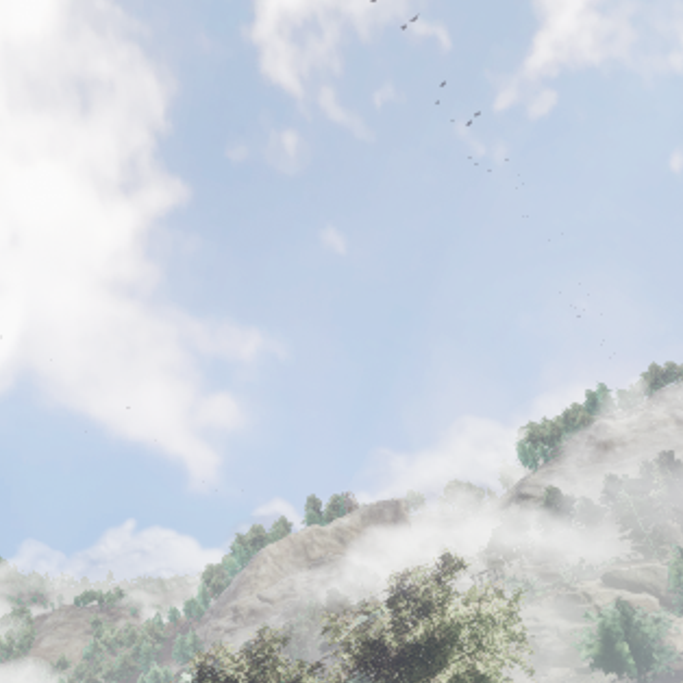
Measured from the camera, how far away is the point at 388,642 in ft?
93.9

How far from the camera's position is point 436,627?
92.9ft

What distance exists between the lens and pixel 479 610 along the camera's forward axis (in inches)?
1054

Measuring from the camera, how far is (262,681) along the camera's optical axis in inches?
1082

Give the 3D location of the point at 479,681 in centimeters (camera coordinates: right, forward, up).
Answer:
(577, 2693, -1461)

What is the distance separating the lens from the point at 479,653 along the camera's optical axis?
26.4 m

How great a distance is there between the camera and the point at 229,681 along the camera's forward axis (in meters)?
27.5

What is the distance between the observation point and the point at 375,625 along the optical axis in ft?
93.8

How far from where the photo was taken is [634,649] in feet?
159

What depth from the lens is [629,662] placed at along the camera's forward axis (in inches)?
1920
